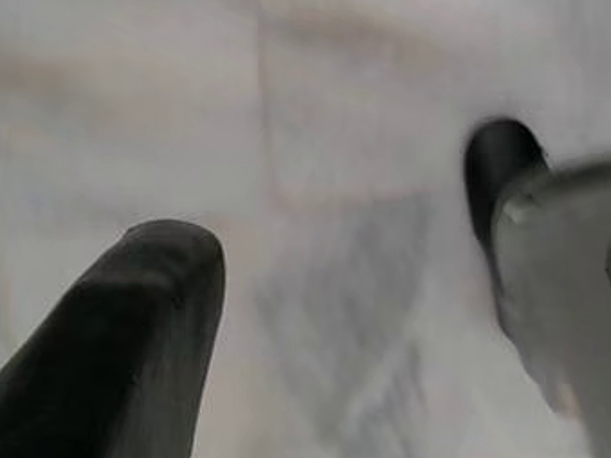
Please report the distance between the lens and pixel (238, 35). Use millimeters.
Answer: 645 millimeters.
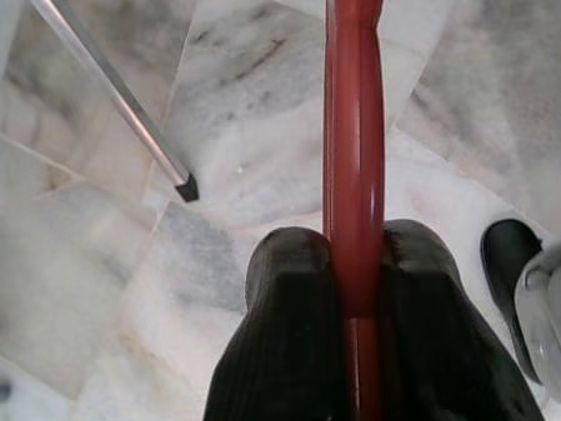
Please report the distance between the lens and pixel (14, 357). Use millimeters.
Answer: 813 millimeters.
